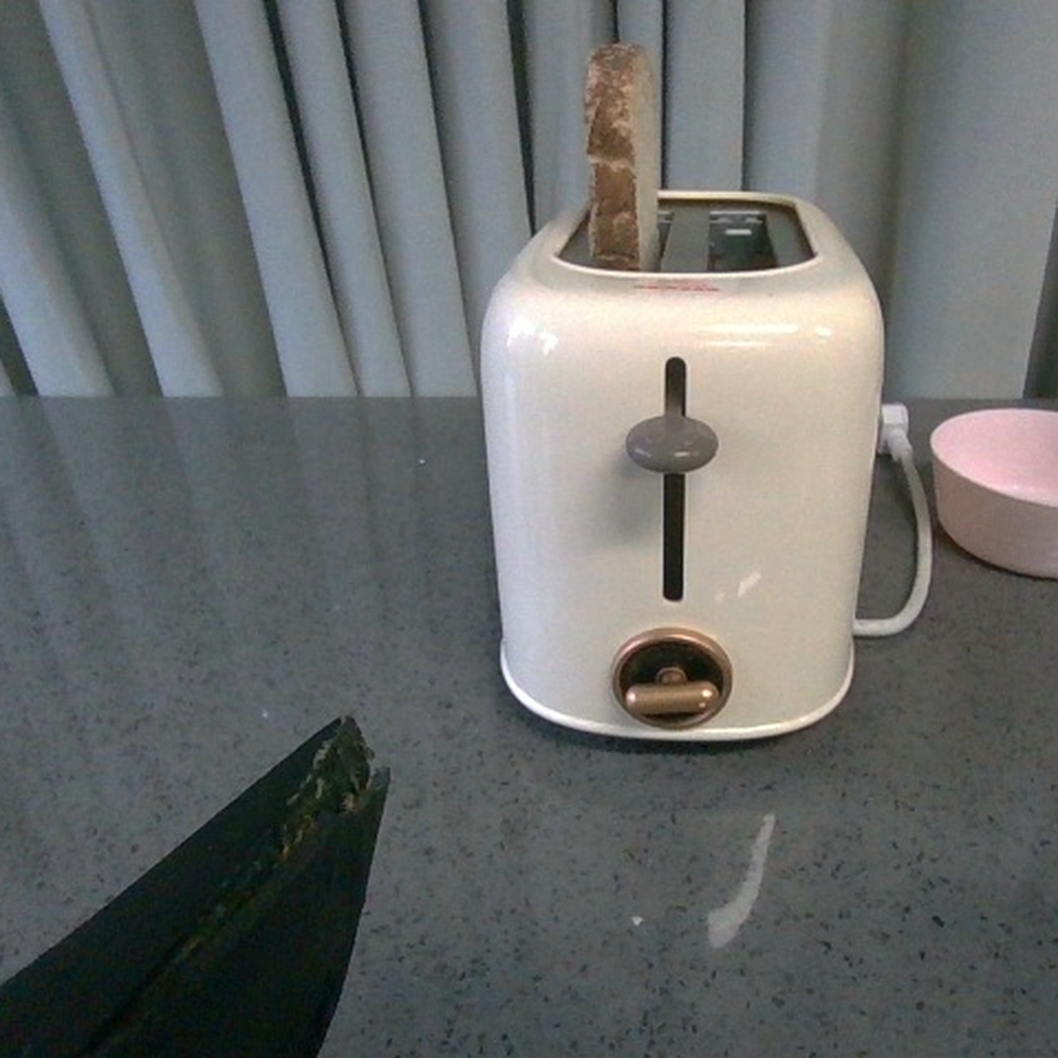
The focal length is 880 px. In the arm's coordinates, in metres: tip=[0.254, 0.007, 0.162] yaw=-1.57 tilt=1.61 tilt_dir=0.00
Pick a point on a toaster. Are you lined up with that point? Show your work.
Toaster: pixel (684, 505)
Going straight down, the gripper lands: below the image
Gap right in the image ~ 0.006 m
Gap up in the image ~ 0.151 m
Image right, in the arm's axes = (cos(yaw), sin(yaw)) = (cos(-1.57), sin(-1.57)) = (0.001, -1.000)
Image up, in the arm's axes = (-sin(yaw), cos(yaw)) = (1.000, 0.001)
Move = gap right * image right + gap up * image up = 0.006 * (0.001, -1.000) + 0.151 * (1.000, 0.001) = (0.151, -0.006) m
Target = tip + move = (0.254, 0.007) + (0.151, -0.006) = (0.405, 0.001) m
Distance to move = sqrt(0.151**2 + (-0.006)**2) = 0.151 m
Lined up (within 0.02 m)? 0.151 >= 0.02, so no
